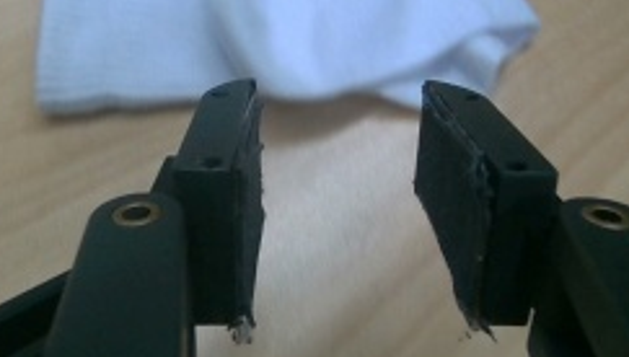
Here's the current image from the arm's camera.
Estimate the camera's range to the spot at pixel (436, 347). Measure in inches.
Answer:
~6.0 inches
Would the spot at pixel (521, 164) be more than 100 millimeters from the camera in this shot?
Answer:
No
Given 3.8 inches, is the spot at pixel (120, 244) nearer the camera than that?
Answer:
Yes
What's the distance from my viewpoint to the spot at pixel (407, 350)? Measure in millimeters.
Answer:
~152 millimeters
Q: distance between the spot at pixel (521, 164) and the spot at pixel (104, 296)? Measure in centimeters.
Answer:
~5.7 centimeters
